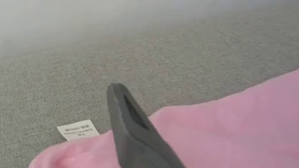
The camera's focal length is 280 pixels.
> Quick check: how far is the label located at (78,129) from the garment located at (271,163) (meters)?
0.133 m
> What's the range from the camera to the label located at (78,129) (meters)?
0.221 m
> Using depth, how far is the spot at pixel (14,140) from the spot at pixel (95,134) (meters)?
0.062 m
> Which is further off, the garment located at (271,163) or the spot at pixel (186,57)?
the spot at pixel (186,57)
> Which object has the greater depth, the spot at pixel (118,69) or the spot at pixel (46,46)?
the spot at pixel (46,46)
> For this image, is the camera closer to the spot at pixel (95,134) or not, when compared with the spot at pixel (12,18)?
yes
